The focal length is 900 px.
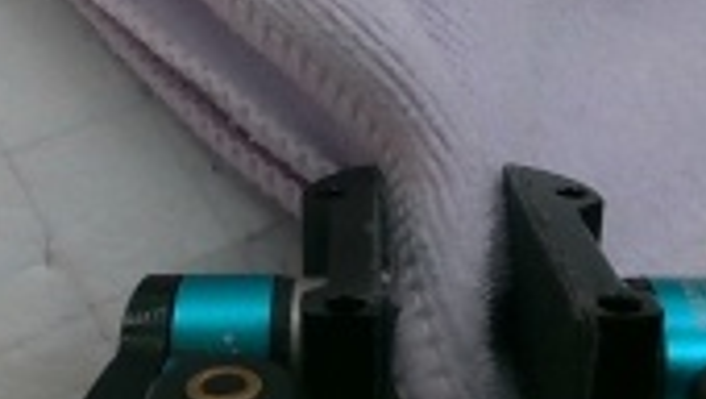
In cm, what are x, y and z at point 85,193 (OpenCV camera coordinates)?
(-3.4, -0.1, 11.4)

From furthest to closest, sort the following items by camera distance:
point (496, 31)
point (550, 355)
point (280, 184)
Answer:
point (496, 31) > point (280, 184) > point (550, 355)

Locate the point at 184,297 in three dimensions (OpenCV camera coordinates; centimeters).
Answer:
(-1.5, 0.9, 8.0)

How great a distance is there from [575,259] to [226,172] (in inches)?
1.75

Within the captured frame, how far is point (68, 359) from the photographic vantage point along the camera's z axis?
0.10 metres

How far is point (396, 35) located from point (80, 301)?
0.05 meters

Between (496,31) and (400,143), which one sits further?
(496,31)

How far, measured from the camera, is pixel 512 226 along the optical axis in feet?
0.31

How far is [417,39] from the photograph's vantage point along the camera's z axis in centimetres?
10.1

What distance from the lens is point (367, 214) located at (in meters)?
0.09

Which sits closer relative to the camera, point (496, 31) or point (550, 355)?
point (550, 355)

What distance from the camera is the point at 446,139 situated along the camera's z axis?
0.318ft

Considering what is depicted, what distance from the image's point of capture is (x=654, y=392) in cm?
7.3

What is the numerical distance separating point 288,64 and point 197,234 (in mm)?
27

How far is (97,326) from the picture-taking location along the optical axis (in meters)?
0.10

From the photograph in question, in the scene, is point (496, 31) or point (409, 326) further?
point (496, 31)

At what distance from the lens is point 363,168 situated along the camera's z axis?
0.10m

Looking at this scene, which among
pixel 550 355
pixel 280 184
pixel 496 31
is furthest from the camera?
pixel 496 31

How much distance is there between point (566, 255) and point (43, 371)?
0.06m

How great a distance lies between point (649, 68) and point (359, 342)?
8.6 cm

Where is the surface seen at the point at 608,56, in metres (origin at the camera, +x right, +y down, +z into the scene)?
(0.039, -0.022, 0.136)

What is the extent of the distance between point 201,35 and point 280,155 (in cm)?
1.8

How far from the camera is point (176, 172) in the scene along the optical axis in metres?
0.12
